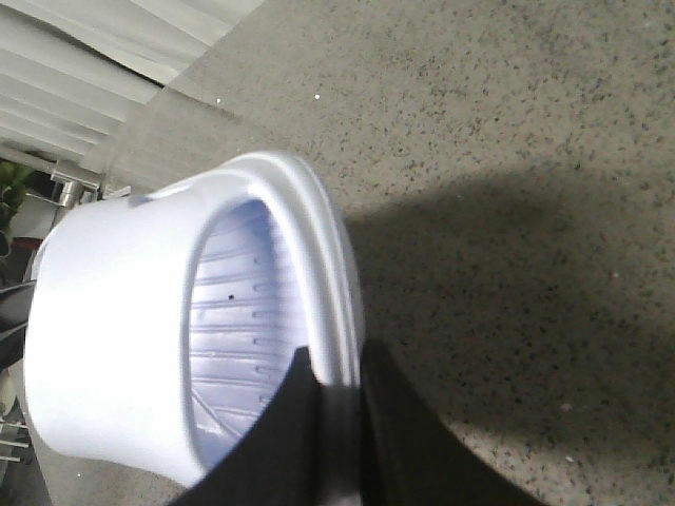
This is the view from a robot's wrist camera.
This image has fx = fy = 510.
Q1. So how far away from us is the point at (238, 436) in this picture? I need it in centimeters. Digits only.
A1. 14.9

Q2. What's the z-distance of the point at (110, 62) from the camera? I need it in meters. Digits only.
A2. 0.884

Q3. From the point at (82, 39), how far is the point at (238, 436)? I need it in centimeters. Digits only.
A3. 83.9

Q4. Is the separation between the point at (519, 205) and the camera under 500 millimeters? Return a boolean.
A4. true

